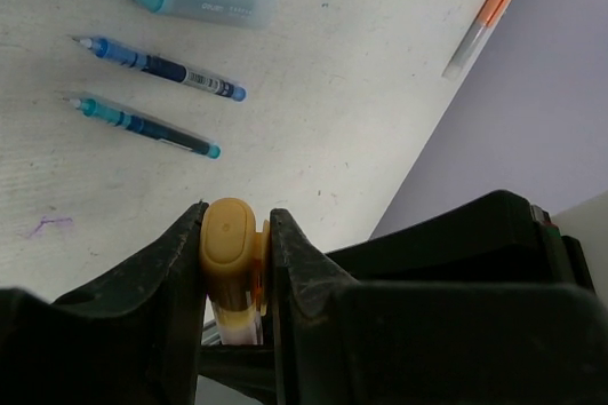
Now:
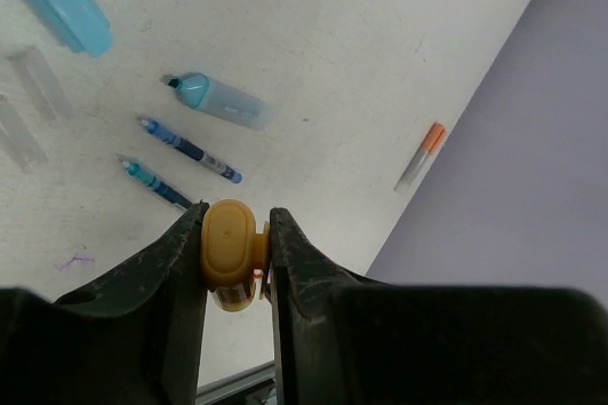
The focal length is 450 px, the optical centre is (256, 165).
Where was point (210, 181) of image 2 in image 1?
[204, 103]
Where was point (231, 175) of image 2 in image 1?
[230, 92]
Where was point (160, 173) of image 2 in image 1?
[130, 104]
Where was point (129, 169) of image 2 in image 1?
[83, 109]
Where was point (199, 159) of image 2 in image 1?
[181, 80]
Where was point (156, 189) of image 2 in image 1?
[128, 127]
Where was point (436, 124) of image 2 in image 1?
out of view
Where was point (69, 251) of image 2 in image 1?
[32, 216]
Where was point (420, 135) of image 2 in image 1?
[475, 4]
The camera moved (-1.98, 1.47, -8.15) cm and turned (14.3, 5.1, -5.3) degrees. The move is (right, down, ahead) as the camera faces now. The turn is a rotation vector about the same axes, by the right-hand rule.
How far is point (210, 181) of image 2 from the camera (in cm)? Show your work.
Same point in image 1: (204, 103)
Lens distortion: small
With the camera's turn undone = (204, 103) rotated by (-14.3, -5.1, 5.3) degrees = (164, 209)
Shift in x = 164 - 210 = -46 px
Pixels from centre = 164 - 256 = -92 px
Depth = (focal length * move right - pixels from centre * move ahead) / shift = (450 * (-1.98) - (-92) * (-8.15)) / (-46) = (-891 - 749.8) / (-46) = -1640.8 / (-46) = 35.7 cm
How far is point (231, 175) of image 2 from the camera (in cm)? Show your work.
Same point in image 1: (230, 92)
Lens distortion: small
With the camera's turn undone = (230, 92) rotated by (-14.3, -5.1, 5.3) degrees = (191, 201)
Shift in x = 191 - 231 = -40 px
Pixels from centre = 191 - 256 = -65 px
Depth = (focal length * move right - pixels from centre * move ahead) / shift = (450 * (-1.98) - (-65) * (-8.15)) / (-40) = (-891 - 529.75) / (-40) = -1420.75 / (-40) = 35.5 cm
